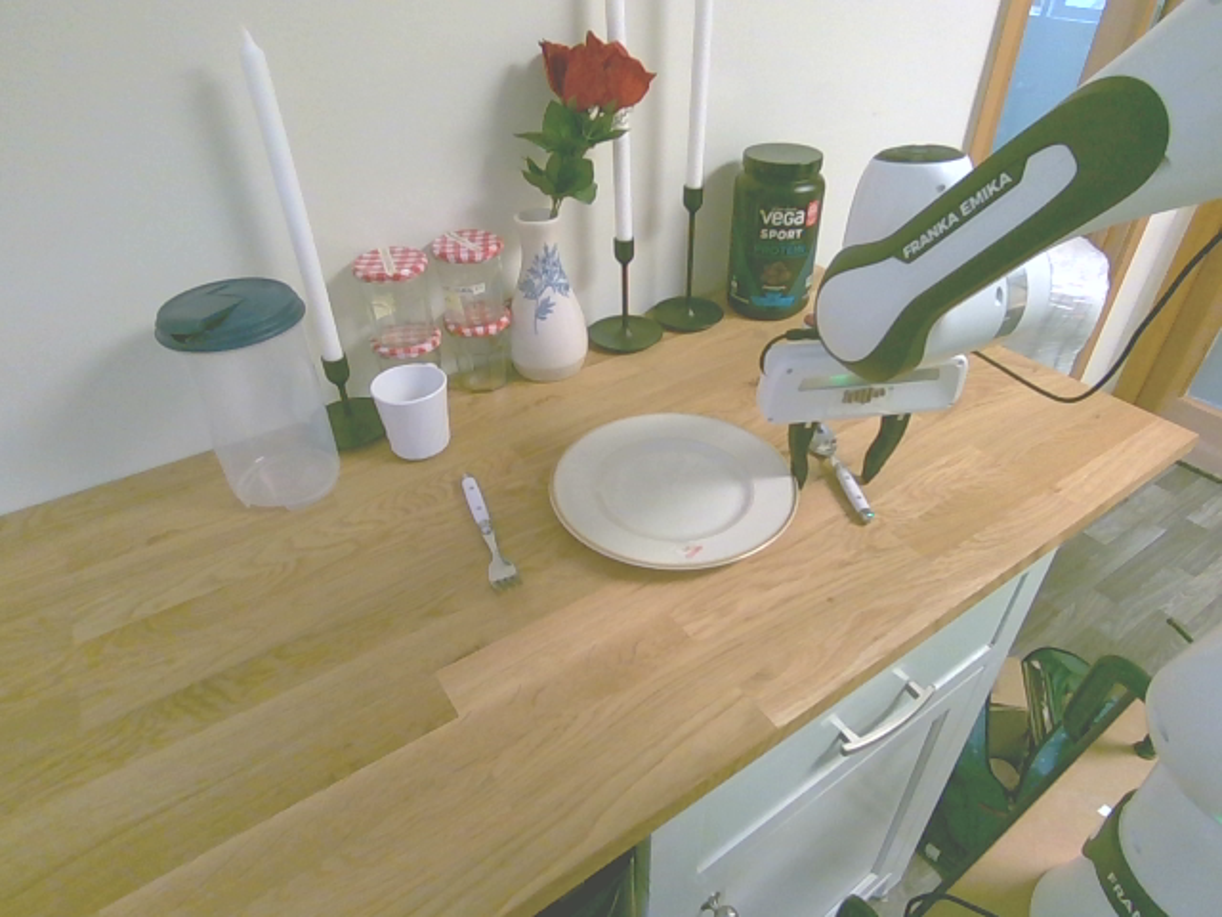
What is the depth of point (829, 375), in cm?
70.5
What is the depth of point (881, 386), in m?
0.72
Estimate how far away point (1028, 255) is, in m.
0.43
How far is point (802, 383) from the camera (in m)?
0.71
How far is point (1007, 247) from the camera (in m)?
0.43
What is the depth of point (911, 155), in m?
0.58
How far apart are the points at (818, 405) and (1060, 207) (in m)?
0.34
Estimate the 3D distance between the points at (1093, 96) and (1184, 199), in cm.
7.4
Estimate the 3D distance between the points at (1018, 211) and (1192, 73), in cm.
9.1
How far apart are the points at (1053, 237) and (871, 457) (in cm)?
41.5
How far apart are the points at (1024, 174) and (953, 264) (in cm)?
6.3
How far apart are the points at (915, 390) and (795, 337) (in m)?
0.14
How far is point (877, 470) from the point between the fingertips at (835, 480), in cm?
4.4
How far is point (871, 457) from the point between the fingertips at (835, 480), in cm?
4.5
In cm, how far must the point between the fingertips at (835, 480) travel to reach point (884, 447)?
6.5
